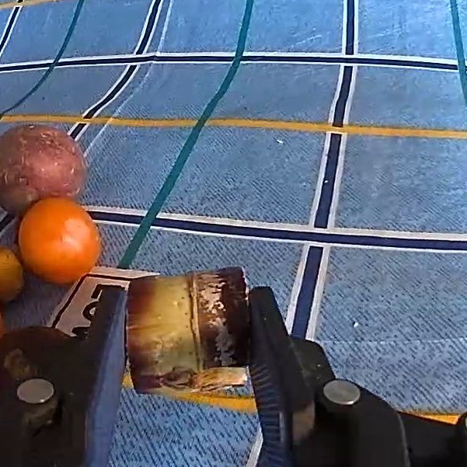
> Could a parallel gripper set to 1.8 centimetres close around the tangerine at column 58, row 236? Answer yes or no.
No.
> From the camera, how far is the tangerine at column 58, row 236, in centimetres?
18.6
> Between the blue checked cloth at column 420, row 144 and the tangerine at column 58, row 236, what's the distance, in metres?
0.181
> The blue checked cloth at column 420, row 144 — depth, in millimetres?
224
